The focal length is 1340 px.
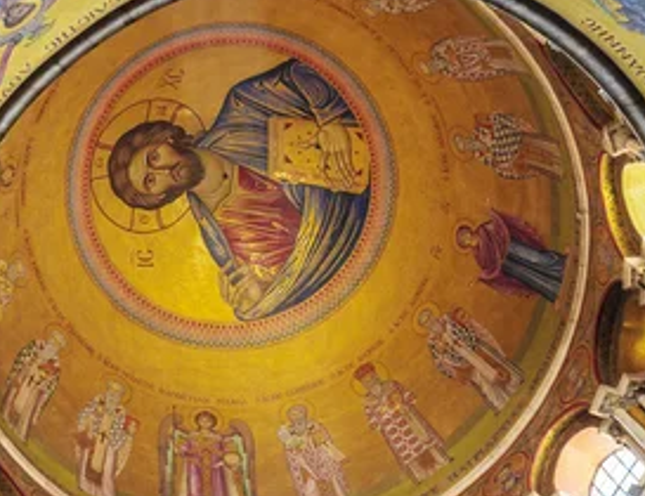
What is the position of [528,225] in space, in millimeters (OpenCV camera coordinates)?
(2565, -277, 16755)

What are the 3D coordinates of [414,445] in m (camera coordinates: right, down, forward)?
(1.18, 2.53, 17.08)

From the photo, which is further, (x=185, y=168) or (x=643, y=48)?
(x=185, y=168)

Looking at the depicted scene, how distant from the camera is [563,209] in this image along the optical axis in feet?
53.1

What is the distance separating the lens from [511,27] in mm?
15190

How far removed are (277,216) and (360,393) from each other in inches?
104

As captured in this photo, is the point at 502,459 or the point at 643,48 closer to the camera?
the point at 643,48

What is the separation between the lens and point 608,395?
14.9m

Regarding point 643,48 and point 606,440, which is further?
point 606,440

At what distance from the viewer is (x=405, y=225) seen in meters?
18.0

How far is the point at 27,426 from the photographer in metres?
16.0

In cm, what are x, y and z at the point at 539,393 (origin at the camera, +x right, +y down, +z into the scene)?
(263, 175, 1610)

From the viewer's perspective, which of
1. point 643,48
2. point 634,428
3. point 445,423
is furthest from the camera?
point 445,423

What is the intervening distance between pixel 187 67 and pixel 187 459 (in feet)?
16.6

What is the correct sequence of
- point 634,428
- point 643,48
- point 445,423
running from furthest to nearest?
point 445,423
point 634,428
point 643,48

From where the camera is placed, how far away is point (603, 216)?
15.5 meters

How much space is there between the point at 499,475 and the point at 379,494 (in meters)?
1.70

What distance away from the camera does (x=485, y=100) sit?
1675 centimetres

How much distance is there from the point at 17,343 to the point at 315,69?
17.0 ft

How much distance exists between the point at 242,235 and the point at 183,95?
2.03 meters

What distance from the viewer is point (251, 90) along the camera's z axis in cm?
1780

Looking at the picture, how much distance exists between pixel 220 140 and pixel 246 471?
4.39 m

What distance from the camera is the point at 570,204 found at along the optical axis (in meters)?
16.1
